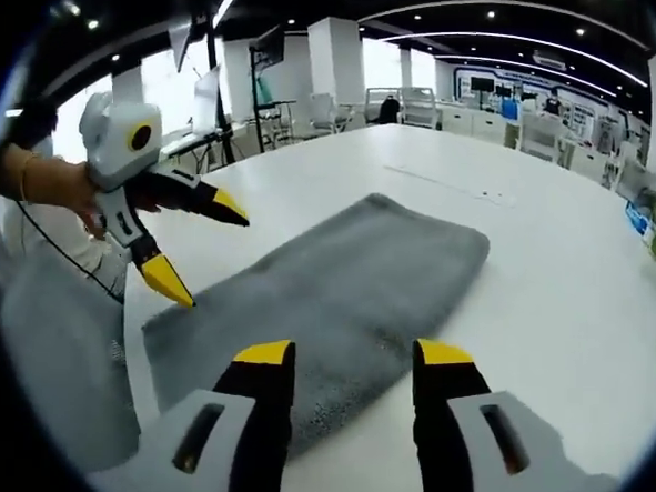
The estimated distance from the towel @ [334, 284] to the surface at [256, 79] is 205.0 centimetres.
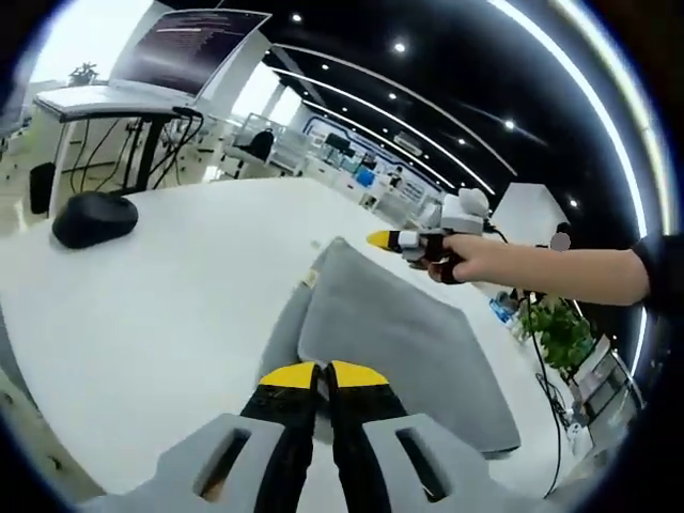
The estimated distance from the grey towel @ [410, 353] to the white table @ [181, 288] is 26.1 centimetres.
